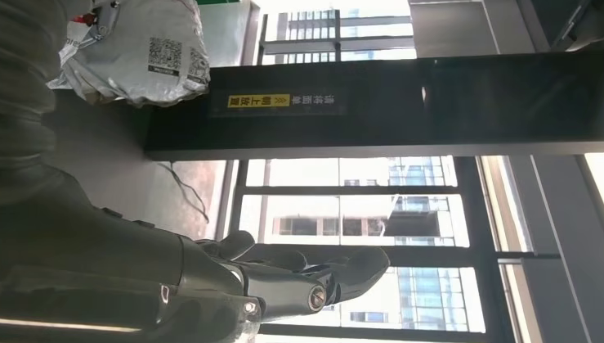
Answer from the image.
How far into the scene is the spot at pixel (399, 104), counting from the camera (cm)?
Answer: The camera is 50 cm from the spot at pixel (399, 104).
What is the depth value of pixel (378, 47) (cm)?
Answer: It's roughly 389 cm from the lens.
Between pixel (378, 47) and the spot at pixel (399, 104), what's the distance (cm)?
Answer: Approximately 369 cm.
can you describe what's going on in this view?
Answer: a dark robotic hand reaches in from the left, and the picture looks turned on its side. a wrapped package sits near a long dark beam or edge with a printed label on it. behind that are big bright windows with other buildings outside.
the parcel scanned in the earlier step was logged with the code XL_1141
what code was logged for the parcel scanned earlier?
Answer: XL_1141
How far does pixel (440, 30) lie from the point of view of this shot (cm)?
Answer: Around 358 cm.
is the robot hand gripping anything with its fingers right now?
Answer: no, nothing visible
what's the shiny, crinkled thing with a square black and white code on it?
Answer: a plastic-wrapped package
